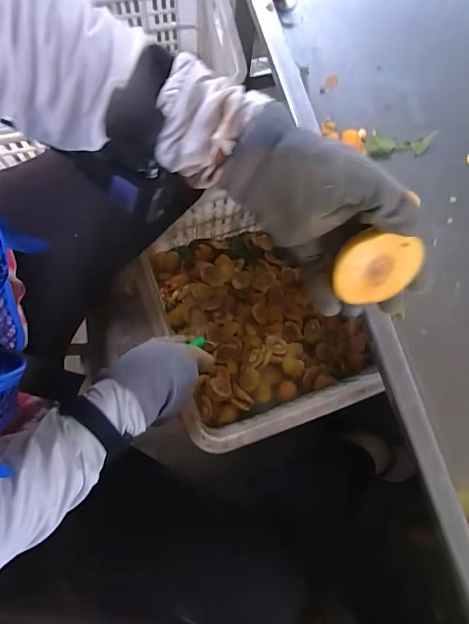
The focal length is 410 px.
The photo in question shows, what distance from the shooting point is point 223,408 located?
62.9cm

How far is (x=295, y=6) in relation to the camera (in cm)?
48.0

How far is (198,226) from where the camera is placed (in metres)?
0.669

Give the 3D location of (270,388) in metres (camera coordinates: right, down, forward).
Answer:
(0.055, 0.119, 0.630)

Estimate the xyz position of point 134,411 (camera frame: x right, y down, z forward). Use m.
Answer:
(-0.091, 0.090, 0.369)

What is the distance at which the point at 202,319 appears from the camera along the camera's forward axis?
0.633 m

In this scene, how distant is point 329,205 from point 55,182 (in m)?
0.341

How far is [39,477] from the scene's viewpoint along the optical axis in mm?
307

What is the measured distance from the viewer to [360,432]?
2.205 feet

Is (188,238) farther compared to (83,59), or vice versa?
(188,238)

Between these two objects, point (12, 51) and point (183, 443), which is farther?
point (183, 443)

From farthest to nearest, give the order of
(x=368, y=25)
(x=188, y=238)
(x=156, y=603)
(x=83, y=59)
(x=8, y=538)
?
(x=188, y=238), (x=368, y=25), (x=156, y=603), (x=8, y=538), (x=83, y=59)

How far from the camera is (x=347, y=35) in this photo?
0.483 metres

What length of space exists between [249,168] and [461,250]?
11.35 inches

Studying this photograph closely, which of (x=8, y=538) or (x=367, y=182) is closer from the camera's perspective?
(x=367, y=182)

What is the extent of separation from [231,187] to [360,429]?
0.526 m

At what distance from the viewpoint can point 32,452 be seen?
1.013 feet

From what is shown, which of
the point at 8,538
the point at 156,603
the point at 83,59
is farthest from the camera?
the point at 156,603

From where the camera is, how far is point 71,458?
32.2 centimetres

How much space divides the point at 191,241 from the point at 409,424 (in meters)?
0.485

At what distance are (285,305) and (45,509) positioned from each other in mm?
470

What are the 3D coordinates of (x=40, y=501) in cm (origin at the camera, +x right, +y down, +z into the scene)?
(-14.7, 14.4, 30.9)

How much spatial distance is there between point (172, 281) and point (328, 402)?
0.330m
